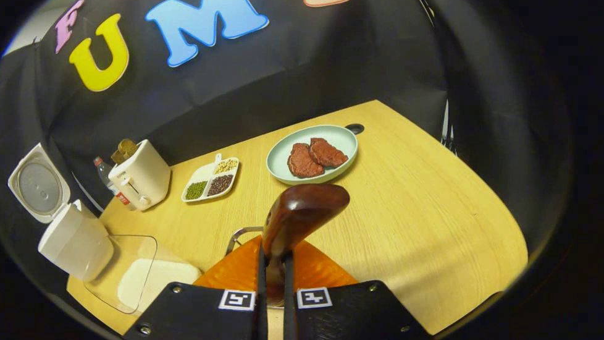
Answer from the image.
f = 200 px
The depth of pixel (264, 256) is 11 centimetres.
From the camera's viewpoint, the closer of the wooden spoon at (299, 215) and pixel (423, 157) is the wooden spoon at (299, 215).
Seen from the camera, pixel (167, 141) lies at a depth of 57 centimetres.
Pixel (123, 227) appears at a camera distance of 39 centimetres.
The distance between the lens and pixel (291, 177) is 38 centimetres.
